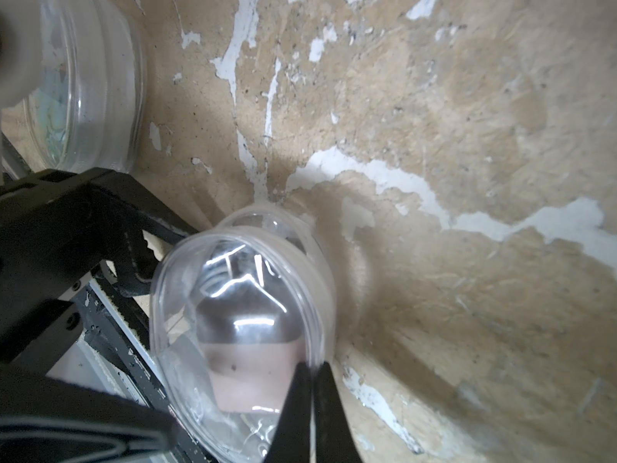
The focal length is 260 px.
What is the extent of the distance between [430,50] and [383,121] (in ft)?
0.079

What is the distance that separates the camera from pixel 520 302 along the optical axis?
8.3 cm

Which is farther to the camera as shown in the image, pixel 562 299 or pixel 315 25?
pixel 315 25

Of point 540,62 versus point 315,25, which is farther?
point 315,25

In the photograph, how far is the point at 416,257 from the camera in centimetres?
9.7

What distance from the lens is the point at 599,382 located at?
2.99 inches

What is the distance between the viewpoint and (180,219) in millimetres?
135

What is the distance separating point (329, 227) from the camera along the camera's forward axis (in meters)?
0.113

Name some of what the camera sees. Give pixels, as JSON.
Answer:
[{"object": "dusty-pink plug", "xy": [245, 380]}]

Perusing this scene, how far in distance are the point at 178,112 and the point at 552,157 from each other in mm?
172

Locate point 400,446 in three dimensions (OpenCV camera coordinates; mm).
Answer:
(39, 86, 111)

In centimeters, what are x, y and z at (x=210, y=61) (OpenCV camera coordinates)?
(-5.0, -8.2, 13.4)

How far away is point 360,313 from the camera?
0.111 m

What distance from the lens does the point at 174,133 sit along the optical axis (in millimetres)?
157

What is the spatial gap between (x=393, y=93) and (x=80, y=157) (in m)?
0.179

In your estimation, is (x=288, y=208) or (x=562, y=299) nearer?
(x=562, y=299)

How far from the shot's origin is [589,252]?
0.073 m
